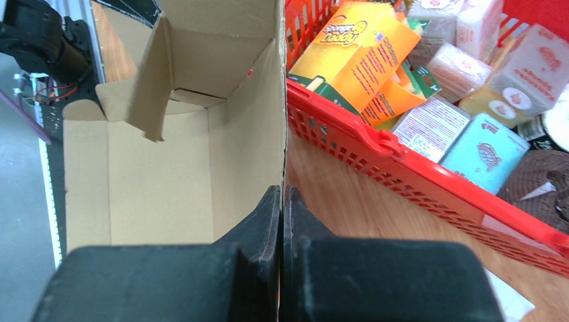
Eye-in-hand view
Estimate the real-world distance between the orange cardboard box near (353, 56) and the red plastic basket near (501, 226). 7.8 in.
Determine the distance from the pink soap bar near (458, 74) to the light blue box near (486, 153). 4.1 in.
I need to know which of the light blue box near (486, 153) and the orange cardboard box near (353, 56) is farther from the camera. The light blue box.
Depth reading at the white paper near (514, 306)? 15.8 in.
